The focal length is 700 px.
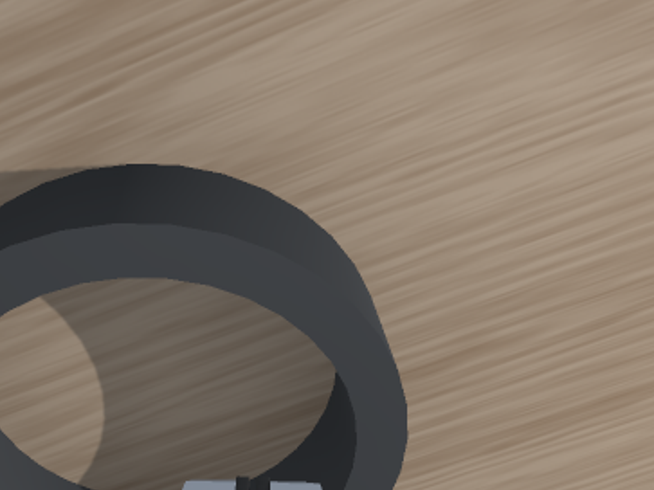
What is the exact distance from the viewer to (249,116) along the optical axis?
122 millimetres

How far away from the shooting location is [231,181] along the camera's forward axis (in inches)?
4.92

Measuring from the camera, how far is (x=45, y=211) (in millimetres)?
110

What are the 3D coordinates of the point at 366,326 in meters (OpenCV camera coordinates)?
(0.006, 0.014, 0.117)

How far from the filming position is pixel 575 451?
0.569ft

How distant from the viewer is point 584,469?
0.18 meters

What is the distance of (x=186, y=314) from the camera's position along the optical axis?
0.458 feet

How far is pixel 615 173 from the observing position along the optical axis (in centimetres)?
13.8

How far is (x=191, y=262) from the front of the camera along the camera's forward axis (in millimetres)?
107

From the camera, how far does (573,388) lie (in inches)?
6.43
